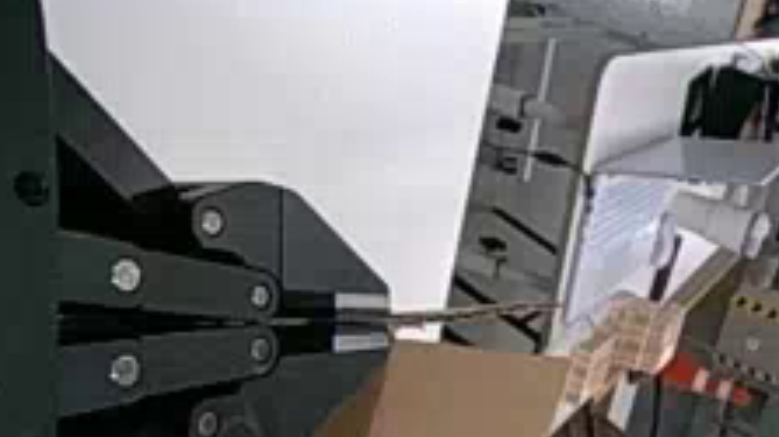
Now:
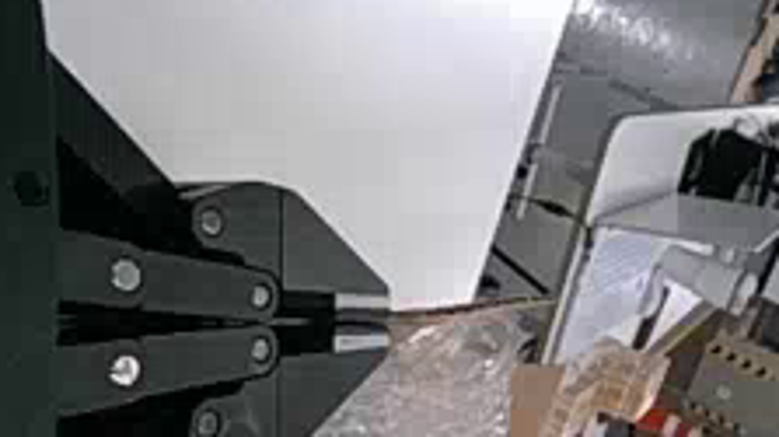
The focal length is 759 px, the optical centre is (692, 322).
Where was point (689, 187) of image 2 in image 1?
[692, 129]
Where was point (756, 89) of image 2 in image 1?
[759, 30]
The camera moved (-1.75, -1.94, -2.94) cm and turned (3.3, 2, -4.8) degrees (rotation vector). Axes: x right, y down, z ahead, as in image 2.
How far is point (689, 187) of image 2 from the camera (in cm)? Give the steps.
In image 1: (692, 129)
Lens distortion: small
With the camera's turn undone = (692, 129) rotated by (-3.3, -2, 4.8) degrees = (680, 174)
Parallax in y = 174 - 187 = -13 px
Pixels from centre = 174 - 322 = -148 px
Depth = (focal length × move down - pixels from centre × move ahead) / parallax = (759 × (-1.94) - (-148) × (-2.94)) / (-13) = (-1472.46 - 435.12) / (-13) = -1907.58 / (-13) = 146.7 cm
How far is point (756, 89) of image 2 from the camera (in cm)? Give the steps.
In image 1: (759, 30)
Lens distortion: small
With the camera's turn undone = (759, 30) rotated by (-3.3, -2, 4.8) degrees = (753, 85)
Parallax in y = 85 - 89 = -4 px, too small to triangulate
Depth ≈ 480.8 cm
